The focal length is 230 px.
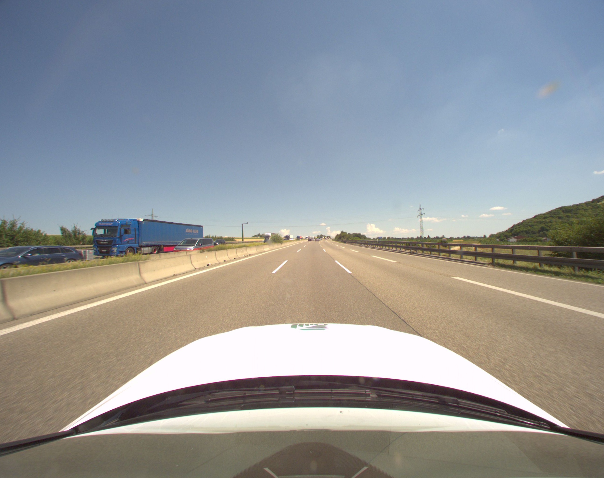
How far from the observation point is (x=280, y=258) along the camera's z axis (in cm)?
1815

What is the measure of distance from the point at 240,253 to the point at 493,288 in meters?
16.9

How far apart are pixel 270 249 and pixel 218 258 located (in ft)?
57.0

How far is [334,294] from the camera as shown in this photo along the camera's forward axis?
6232 mm

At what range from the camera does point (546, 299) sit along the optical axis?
18.0ft

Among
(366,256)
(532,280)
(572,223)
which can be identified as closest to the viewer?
(532,280)

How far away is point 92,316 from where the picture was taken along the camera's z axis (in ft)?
15.3

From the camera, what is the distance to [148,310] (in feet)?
16.0

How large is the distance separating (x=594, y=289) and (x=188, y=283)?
1239 cm

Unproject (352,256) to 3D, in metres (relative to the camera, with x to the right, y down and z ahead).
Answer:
(4.13, 1.62, 20.03)

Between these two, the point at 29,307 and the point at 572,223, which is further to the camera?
the point at 572,223

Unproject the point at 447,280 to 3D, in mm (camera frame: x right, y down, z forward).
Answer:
(5123, 1524, 8166)

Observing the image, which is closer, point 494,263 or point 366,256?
point 494,263

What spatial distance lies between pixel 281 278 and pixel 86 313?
18.0 ft

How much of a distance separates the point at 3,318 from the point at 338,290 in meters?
7.08

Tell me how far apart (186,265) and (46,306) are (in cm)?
603

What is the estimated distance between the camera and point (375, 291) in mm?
6489

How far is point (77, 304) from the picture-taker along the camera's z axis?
5.50 meters

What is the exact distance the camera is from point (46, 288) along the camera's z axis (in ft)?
16.9

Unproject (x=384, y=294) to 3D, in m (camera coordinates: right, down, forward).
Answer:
(2.14, 1.53, 6.20)

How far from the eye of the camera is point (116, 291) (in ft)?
22.3

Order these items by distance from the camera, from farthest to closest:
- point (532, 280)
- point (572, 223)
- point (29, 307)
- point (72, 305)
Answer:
point (572, 223) → point (532, 280) → point (72, 305) → point (29, 307)

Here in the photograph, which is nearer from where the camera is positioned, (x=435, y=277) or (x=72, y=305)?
(x=72, y=305)
